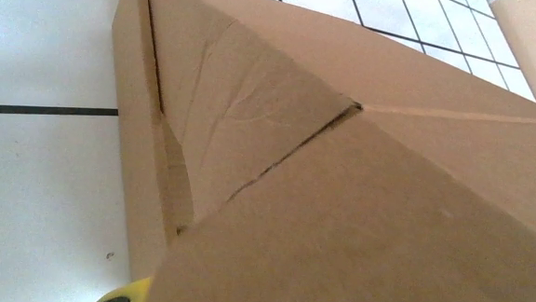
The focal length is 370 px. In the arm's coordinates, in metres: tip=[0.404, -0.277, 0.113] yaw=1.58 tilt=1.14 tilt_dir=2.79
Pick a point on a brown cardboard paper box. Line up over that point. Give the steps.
Brown cardboard paper box: pixel (367, 194)
Spot straight below the gripper: (162, 297)
Error right in the image ~ -0.018 m, ignoring height (the point only appears right of the landing spot because of the viewpoint)
Error up in the image ~ 0.000 m
Image right, in the arm's axes = (cos(yaw), sin(yaw)) = (cos(1.58), sin(1.58)) = (-0.009, 1.000)
Image up, in the arm's axes = (-sin(yaw), cos(yaw)) = (-1.000, -0.009)
Move = error right * image right + error up * image up = -0.018 * (-0.009, 1.000) + 0.000 * (-1.000, -0.009) = (0.000, -0.018) m
Target = tip + move = (0.404, -0.277) + (0.000, -0.018) = (0.404, -0.295) m
Distance to move = sqrt(0.000**2 + (-0.018)**2) = 0.018 m
Lined up to begin with (within 0.02 m)? 0.018 < 0.02, so yes
